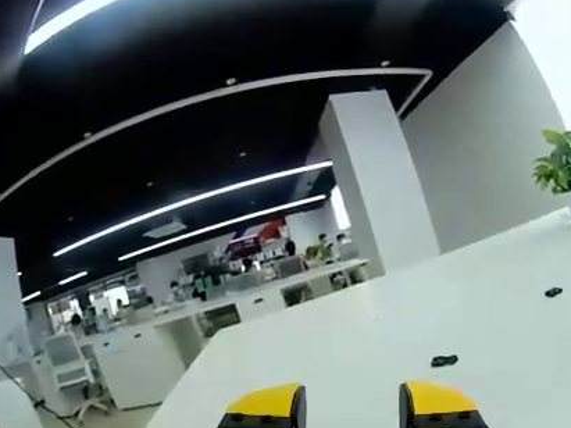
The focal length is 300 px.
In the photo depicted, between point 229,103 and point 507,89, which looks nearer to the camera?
point 507,89

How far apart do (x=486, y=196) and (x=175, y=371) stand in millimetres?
3667

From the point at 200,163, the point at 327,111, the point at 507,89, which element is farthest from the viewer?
the point at 200,163

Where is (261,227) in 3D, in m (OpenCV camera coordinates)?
(-0.400, 0.218, 4.984)

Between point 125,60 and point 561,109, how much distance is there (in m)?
3.842

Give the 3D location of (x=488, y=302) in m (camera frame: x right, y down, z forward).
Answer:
(0.326, 0.139, 0.380)

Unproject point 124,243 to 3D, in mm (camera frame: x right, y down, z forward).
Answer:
(-3030, 450, 4890)

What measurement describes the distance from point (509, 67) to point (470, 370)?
3.162 metres

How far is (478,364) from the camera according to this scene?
217 mm

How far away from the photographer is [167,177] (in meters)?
4.318

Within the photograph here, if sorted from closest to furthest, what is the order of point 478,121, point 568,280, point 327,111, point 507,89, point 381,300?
point 568,280 < point 381,300 < point 507,89 < point 478,121 < point 327,111

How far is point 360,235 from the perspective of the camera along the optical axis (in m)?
3.247

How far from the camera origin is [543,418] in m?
0.099

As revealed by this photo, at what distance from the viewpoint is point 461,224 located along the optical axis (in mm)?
3283

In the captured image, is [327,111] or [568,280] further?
[327,111]

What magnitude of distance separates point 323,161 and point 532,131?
10.242ft

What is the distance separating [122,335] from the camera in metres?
2.239

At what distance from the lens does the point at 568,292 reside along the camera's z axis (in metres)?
0.254

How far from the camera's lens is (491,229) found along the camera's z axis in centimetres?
277.6

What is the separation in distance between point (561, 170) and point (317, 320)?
3.299 ft

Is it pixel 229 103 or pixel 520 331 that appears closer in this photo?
pixel 520 331

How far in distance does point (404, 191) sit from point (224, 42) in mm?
2410

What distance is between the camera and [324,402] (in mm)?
266
